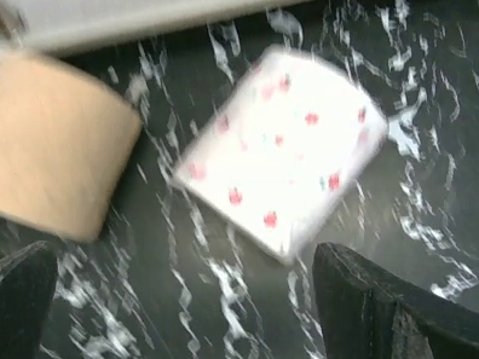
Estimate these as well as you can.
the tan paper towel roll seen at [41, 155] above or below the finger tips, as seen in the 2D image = Above.
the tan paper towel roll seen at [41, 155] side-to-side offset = 0.103 m to the left.
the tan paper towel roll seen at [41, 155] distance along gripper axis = 0.146 m.
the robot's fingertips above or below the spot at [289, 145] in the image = Below.
